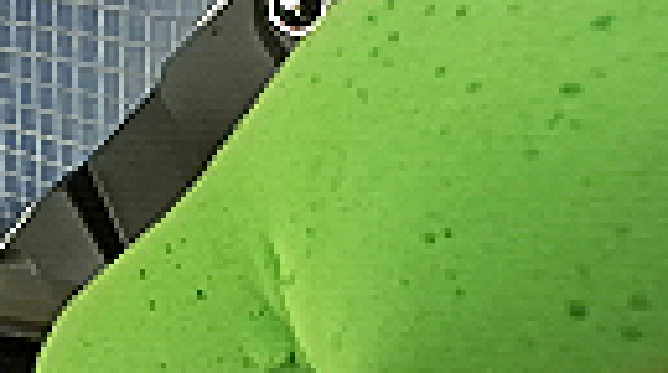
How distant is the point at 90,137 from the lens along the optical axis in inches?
32.35

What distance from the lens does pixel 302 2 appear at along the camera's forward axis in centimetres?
37.0

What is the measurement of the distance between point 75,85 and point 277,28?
0.60 m

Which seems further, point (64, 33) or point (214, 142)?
point (64, 33)

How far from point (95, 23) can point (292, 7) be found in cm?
55.2

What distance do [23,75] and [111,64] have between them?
0.23m

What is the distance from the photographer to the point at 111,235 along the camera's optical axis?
524 millimetres

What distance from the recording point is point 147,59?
0.74 metres

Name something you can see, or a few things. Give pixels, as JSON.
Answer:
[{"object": "sponge", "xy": [484, 189]}]

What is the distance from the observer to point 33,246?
1.751 ft

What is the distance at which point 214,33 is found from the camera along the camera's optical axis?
41.2 cm

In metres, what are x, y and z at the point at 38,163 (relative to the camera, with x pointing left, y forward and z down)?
(0.615, 0.880, -0.050)

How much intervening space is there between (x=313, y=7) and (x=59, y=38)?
649 millimetres

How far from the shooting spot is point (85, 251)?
51.2 cm

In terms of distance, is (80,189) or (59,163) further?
(59,163)

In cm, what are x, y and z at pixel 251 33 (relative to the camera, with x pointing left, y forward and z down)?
(7.4, 39.7, -13.5)

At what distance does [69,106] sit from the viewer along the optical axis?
0.82 meters

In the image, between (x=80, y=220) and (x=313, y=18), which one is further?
(x=80, y=220)
